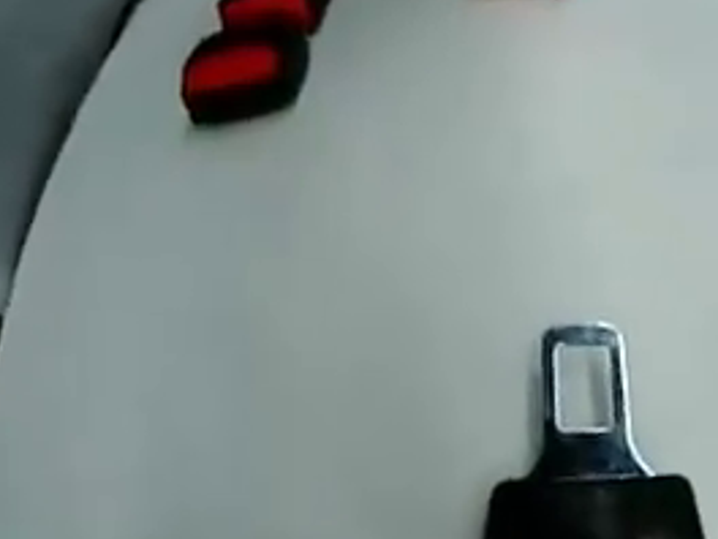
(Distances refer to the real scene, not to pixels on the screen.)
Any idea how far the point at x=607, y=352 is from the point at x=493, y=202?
Best guess: 6.5 centimeters.
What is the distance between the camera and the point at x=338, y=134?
Approximately 22.4 centimeters.
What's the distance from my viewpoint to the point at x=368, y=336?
Maybe 17.3 centimeters.
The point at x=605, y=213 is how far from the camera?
The camera is 17.4 centimeters from the point at x=605, y=213.
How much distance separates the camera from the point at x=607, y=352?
It's about 14.7 centimeters away.
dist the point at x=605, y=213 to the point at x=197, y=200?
Estimated: 15.5 centimeters.
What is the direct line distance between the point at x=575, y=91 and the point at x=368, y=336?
That's roughly 12.6 centimeters.
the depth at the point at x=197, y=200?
The point at x=197, y=200 sits about 22.6 centimeters away.
